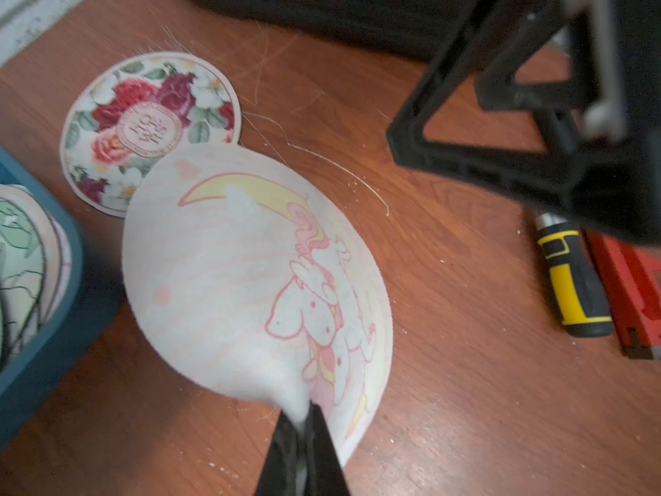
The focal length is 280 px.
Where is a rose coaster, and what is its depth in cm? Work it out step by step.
Location: (153, 124)
Edges: (65, 175), (221, 74)
Span in the image = √((221 − 65)² + (175 − 74)²) = 186 px
Actual span ≈ 18.0 cm
Distance from the camera = focal length × actual span / span in the image = 280 × 18.0 / 186 = 27.1 cm
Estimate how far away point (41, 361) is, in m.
0.18
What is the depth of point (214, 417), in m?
0.21
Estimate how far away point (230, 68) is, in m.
0.29
